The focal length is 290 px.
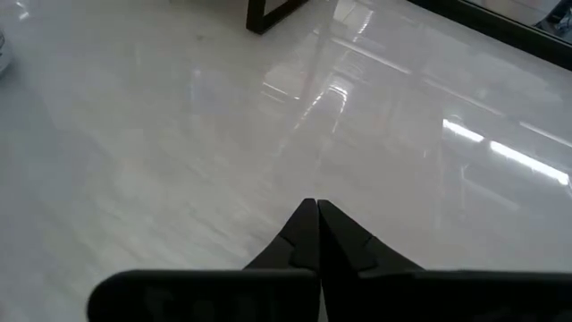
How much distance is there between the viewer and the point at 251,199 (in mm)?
119

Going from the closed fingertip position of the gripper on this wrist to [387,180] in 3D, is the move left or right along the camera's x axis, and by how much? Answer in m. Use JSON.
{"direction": "right", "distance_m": 0.037}

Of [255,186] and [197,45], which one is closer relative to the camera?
[255,186]

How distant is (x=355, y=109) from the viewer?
0.171 m

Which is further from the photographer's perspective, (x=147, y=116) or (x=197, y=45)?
(x=197, y=45)

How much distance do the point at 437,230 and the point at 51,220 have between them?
6.03 inches

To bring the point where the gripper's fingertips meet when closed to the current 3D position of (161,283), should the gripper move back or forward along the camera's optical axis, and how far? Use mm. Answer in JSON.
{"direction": "back", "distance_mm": 75}

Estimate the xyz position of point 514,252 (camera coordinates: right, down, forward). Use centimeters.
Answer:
(10.3, 4.1, 13.1)

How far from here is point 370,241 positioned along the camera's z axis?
72 mm

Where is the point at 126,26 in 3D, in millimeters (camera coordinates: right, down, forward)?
(-101, -84, 176)

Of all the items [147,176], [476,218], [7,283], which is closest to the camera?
[7,283]

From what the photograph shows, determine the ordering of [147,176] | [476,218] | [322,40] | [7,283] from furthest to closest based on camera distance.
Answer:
[322,40]
[476,218]
[147,176]
[7,283]

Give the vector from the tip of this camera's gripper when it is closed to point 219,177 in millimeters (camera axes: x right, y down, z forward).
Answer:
(-40, -12, 12)

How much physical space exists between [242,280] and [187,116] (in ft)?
0.384

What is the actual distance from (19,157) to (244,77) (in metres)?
0.107

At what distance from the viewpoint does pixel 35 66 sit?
0.143 m

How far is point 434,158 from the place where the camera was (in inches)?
6.38

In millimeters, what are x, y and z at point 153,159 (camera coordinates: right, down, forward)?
(-57, -1, 119)

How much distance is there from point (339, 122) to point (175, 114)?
0.084 meters

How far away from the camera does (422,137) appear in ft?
0.562

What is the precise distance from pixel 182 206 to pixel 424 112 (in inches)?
6.29

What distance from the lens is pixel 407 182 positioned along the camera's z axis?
0.144 meters

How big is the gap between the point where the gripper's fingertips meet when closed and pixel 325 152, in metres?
0.042

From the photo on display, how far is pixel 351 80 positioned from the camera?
7.47 inches

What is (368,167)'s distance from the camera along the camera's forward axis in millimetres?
144

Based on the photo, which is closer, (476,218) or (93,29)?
(476,218)

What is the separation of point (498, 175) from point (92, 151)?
0.685 ft
